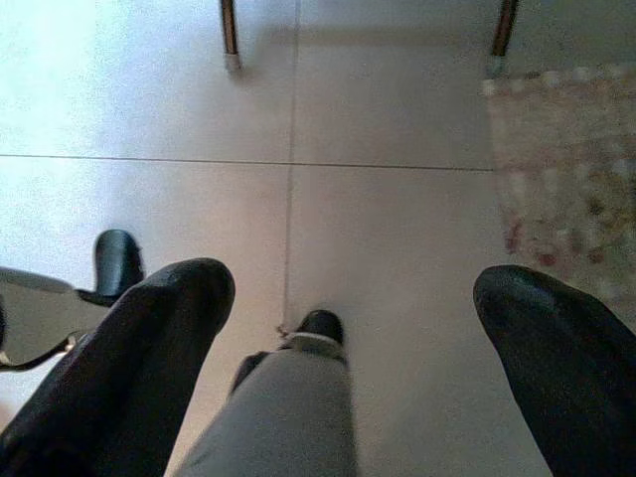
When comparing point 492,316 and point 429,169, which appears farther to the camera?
point 429,169

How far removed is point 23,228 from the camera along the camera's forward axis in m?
0.635

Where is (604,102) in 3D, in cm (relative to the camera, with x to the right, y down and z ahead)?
(45.0, -20.7, 61.6)

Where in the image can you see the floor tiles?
[397,119]

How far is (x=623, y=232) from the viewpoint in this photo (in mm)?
604

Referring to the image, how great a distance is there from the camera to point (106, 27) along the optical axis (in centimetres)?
64.6

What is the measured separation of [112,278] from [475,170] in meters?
0.574

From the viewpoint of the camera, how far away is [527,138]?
61.7cm

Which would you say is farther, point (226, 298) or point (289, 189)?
point (289, 189)

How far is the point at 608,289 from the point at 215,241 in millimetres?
604

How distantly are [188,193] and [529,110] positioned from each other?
1.797 feet

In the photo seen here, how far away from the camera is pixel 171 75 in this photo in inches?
25.05

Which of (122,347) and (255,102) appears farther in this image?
(255,102)

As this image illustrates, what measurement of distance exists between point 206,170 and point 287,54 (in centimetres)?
22.4

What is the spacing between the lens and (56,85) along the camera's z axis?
0.645 meters

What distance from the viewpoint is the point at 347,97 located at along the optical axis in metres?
0.624

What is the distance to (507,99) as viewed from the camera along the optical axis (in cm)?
62.0

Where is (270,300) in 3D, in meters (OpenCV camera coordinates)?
(-0.068, 0.099, 0.612)
